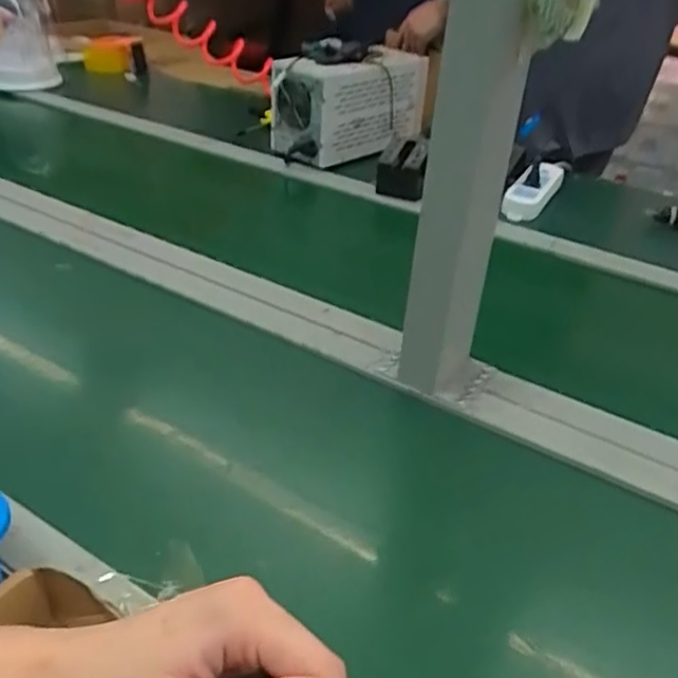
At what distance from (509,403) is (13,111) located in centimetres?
116.3

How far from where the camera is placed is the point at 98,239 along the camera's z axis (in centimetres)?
87.4

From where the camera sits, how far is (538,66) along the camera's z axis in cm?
127.2

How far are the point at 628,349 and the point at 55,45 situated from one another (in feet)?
4.652

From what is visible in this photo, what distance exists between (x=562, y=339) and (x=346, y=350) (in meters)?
0.454

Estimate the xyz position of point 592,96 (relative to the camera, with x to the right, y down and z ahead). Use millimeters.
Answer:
(507, -484, 1364)

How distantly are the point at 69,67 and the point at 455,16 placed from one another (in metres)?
1.395

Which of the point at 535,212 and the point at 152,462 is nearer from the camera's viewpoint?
the point at 535,212

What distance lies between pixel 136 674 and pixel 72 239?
72.7 centimetres

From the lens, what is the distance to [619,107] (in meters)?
1.368

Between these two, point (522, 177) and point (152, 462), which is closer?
point (522, 177)

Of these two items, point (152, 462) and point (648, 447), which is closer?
point (648, 447)

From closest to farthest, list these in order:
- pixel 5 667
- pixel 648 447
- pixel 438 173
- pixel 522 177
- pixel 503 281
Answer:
pixel 5 667, pixel 438 173, pixel 648 447, pixel 503 281, pixel 522 177

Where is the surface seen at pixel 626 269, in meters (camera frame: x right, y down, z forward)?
(0.380, -0.091, 0.901)

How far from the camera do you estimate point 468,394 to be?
64.3 cm

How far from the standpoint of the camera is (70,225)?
2.946 feet

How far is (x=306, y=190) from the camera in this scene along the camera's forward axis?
42.95 inches

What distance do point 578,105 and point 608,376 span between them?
1.954 ft

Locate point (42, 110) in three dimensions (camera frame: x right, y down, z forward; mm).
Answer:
(-554, -427, 1275)

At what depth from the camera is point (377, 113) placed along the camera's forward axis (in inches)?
44.40

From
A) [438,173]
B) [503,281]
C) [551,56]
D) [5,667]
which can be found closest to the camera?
[5,667]

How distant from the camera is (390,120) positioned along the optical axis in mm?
1154

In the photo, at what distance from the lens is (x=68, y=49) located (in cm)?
170.7
